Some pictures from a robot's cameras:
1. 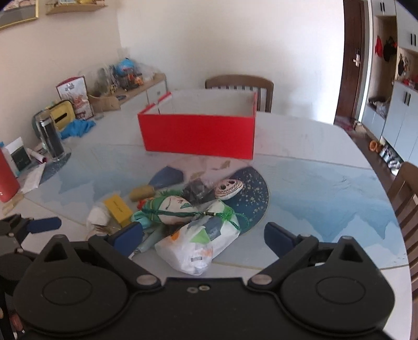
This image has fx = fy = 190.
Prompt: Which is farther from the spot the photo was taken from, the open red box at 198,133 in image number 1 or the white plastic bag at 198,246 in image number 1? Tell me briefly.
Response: It's the open red box.

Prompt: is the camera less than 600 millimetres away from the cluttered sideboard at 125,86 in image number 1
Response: no

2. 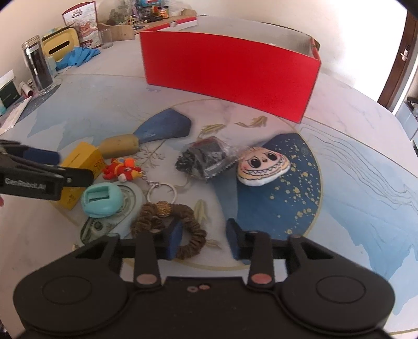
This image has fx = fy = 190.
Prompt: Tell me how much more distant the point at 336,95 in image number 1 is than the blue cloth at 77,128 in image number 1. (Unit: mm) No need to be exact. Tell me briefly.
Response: Looks like 411 millimetres.

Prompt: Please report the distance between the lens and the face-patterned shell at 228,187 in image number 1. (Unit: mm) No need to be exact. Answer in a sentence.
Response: The face-patterned shell at 228,187 in image number 1 sits about 332 millimetres away.

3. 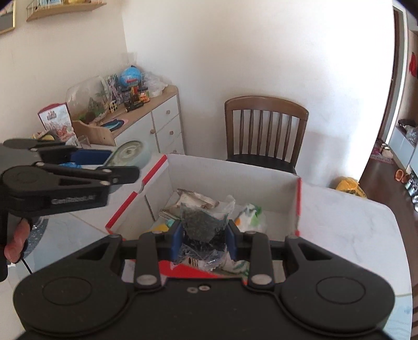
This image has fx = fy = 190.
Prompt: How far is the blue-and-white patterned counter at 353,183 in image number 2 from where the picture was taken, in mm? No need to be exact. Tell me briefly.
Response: 203 millimetres from the camera.

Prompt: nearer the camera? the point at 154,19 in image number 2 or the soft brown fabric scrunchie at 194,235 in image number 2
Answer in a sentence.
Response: I'd say the soft brown fabric scrunchie at 194,235 in image number 2.

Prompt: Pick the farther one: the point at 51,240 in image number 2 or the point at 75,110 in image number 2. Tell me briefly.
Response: It's the point at 75,110 in image number 2.

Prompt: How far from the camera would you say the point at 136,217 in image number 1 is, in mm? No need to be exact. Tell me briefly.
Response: 290 millimetres.

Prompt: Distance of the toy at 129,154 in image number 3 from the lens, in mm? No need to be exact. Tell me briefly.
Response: The depth is 211 millimetres.

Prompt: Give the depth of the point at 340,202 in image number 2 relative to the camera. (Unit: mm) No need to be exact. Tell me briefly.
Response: The depth is 187 millimetres.

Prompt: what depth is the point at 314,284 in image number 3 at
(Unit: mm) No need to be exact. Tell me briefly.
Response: Depth: 49 millimetres.

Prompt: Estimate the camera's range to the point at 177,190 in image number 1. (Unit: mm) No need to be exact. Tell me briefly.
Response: Around 386 millimetres.

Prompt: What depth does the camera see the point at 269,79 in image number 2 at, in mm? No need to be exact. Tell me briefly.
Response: 231 millimetres.

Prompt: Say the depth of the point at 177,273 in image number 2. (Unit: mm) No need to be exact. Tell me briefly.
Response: Roughly 147 millimetres from the viewpoint.

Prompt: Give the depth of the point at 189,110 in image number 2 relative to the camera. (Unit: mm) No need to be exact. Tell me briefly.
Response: Roughly 278 millimetres from the viewpoint.

